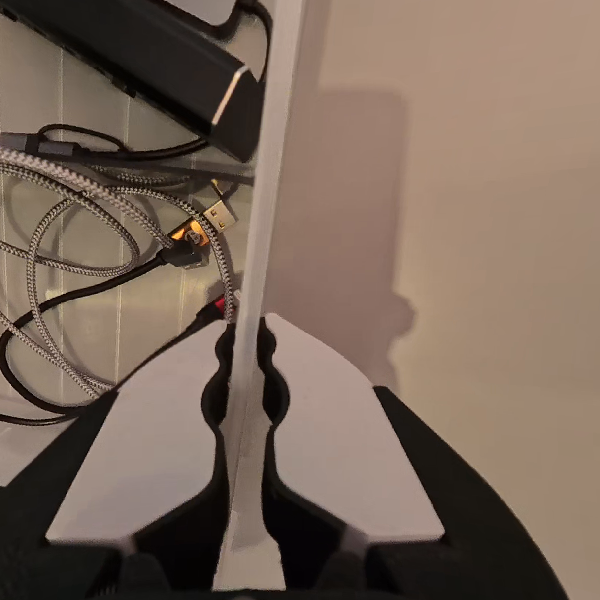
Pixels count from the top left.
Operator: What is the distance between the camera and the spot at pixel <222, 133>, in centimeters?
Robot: 13.6 cm
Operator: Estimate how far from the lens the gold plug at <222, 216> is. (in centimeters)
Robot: 17.7 cm
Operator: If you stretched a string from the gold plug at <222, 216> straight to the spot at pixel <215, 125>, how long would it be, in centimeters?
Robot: 5.0 cm
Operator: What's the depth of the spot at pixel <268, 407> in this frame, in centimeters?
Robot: 10.4 cm
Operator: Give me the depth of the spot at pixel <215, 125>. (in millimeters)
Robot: 131 mm
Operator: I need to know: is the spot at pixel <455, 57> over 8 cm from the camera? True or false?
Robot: true
